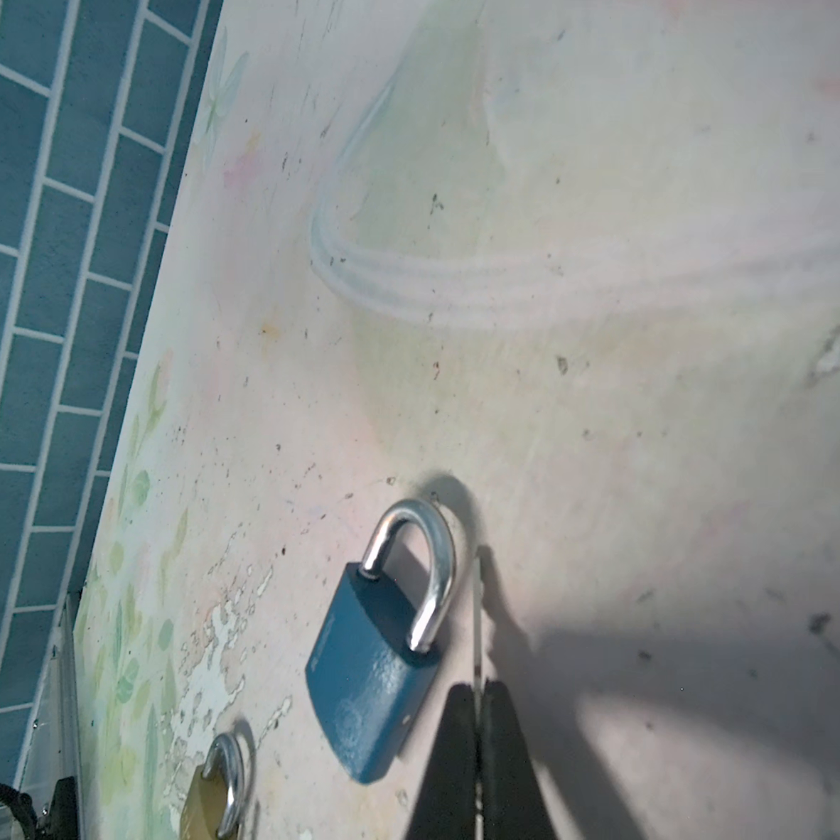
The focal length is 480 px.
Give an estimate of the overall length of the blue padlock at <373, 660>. 2.5 inches
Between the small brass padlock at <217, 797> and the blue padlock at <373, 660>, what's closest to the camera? the blue padlock
